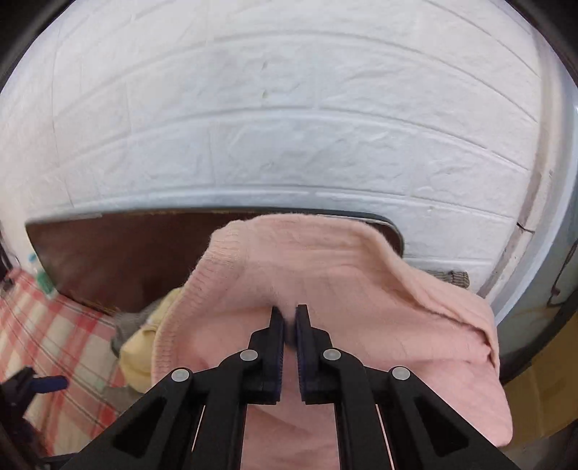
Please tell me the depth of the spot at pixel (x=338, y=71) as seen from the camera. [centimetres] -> The spot at pixel (x=338, y=71) sits about 12.8 centimetres away.
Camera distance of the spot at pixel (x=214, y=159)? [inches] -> I'd say 7.3 inches.
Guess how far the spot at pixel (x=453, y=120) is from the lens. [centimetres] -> 12.9 centimetres from the camera.
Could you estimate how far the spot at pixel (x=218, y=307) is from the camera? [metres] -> Depth: 0.119 metres.
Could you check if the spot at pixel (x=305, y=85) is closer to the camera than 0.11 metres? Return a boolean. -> false
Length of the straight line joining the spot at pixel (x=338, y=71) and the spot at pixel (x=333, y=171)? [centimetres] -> Looks like 8.8 centimetres.
